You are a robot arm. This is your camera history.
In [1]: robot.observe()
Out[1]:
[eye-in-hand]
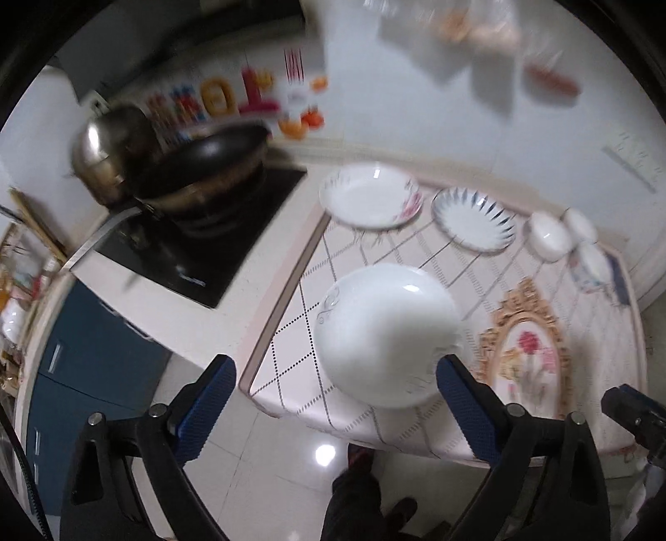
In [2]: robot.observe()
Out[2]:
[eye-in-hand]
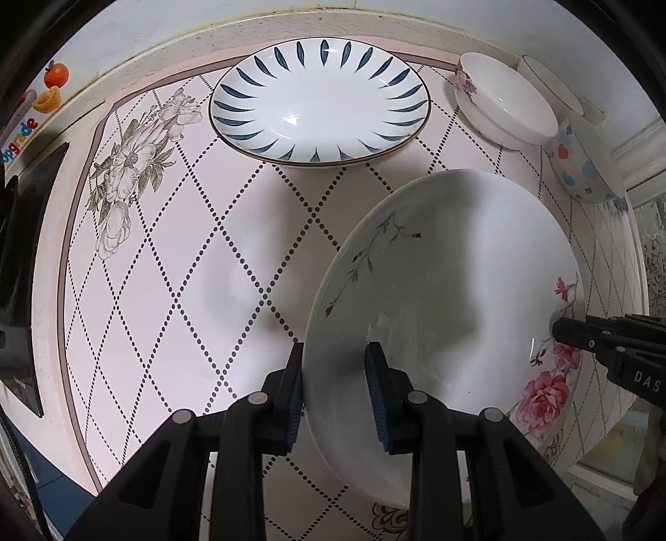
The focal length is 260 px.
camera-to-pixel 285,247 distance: 160 mm
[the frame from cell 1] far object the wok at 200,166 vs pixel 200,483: pixel 200,483
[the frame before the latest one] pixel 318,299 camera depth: 366 mm
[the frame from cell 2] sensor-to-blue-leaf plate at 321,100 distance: 181 mm
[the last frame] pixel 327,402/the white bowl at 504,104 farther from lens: the white bowl at 504,104
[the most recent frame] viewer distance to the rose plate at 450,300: 152 mm
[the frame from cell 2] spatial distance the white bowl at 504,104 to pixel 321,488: 314 mm
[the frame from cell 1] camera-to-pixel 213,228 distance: 437 mm
